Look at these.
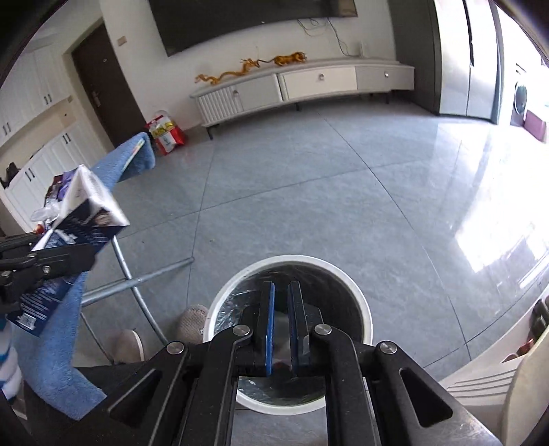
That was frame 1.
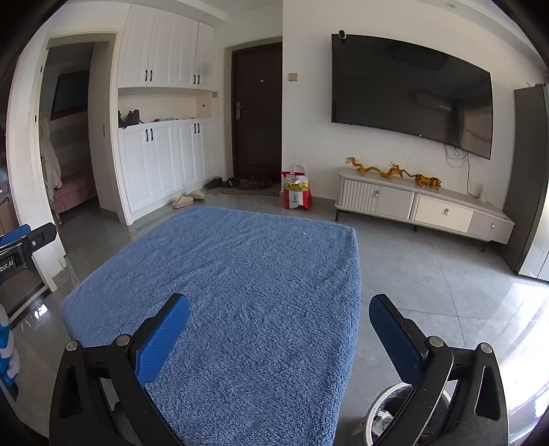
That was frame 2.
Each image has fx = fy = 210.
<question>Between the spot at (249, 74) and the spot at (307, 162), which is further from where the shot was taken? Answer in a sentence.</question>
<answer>Out of the spot at (307, 162) and the spot at (249, 74), the one further from the camera is the spot at (249, 74).</answer>
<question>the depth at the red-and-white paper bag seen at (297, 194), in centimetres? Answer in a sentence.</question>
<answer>Relative to the camera, the red-and-white paper bag seen at (297, 194) sits at a depth of 181.7 cm.</answer>
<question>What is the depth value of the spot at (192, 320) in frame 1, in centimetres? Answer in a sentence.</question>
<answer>The photo places the spot at (192, 320) in frame 1 at a depth of 50.6 cm.</answer>
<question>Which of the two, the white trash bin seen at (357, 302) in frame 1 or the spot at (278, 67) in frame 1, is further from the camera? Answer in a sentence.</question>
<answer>Measured from the camera, the farther of the white trash bin seen at (357, 302) in frame 1 and the spot at (278, 67) in frame 1 is the spot at (278, 67) in frame 1.</answer>
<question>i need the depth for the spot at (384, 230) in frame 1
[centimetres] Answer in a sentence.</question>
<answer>The depth of the spot at (384, 230) in frame 1 is 63.1 cm.</answer>
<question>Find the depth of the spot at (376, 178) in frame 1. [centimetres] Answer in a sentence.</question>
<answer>The distance from the camera to the spot at (376, 178) in frame 1 comes out to 79.5 cm.</answer>
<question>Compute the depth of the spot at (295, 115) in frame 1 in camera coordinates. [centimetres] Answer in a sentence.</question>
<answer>The distance from the camera to the spot at (295, 115) in frame 1 is 141.9 cm.</answer>
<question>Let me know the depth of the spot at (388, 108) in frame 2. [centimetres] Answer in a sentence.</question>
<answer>The z-distance from the camera to the spot at (388, 108) in frame 2 is 132.7 cm.</answer>
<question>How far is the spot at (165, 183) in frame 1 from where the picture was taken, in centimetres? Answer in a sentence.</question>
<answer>The spot at (165, 183) in frame 1 is at a depth of 119.8 cm.</answer>
